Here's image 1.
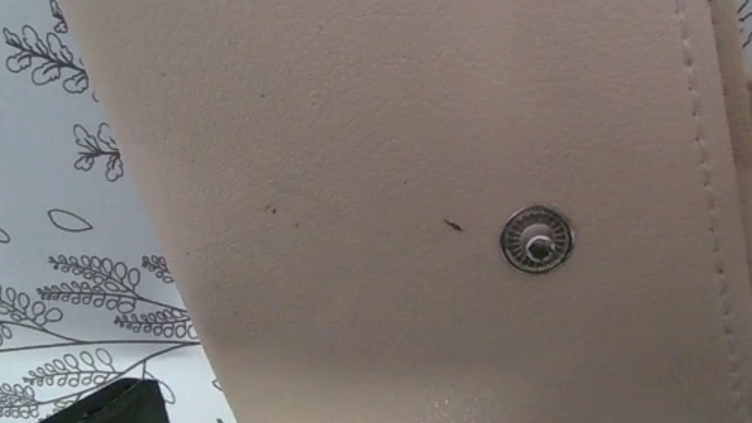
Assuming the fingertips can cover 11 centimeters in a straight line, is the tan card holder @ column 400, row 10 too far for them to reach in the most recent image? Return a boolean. False
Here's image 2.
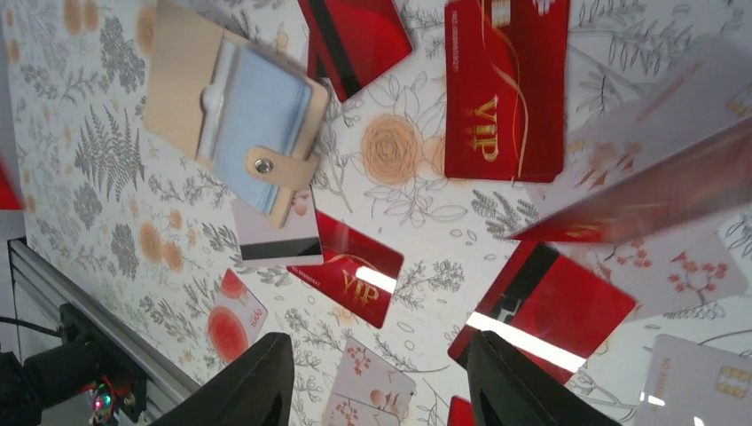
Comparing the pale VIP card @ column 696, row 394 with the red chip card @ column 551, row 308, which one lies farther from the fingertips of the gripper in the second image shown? pale VIP card
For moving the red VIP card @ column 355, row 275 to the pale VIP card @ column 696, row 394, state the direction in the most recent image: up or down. down
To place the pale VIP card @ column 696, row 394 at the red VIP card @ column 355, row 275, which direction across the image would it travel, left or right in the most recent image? left
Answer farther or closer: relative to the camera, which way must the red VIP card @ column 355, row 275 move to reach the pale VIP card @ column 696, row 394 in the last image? closer
